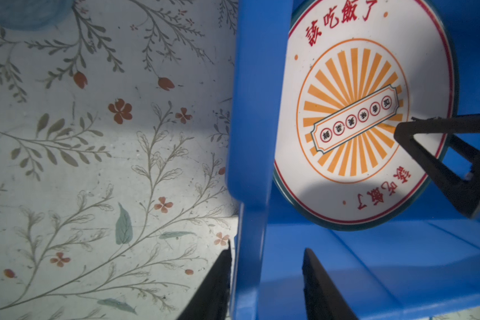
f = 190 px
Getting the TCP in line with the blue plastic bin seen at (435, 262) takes 5.9 in to the right and 2.6 in down.
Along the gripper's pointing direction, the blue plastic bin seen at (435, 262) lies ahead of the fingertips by 1.7 in.
